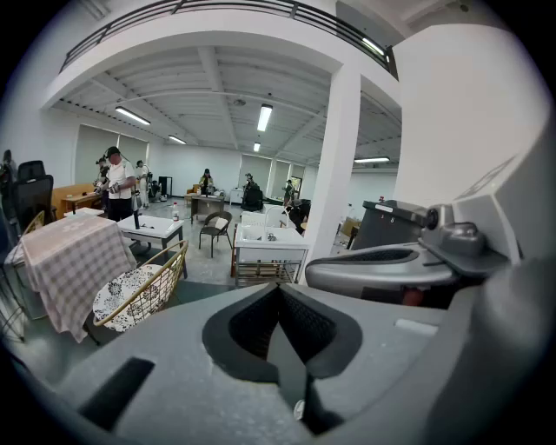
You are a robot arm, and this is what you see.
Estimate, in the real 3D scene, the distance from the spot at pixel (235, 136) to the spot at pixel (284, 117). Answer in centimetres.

They're about 234.4 cm apart.

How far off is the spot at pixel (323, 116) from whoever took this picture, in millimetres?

2042 mm from the camera.

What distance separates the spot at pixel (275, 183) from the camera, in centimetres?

That's 514.3 cm.

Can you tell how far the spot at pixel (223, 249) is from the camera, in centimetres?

That's 234.4 cm.

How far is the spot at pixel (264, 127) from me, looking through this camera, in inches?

It's 104.9 in away.

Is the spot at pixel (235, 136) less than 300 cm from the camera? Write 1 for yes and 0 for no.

0

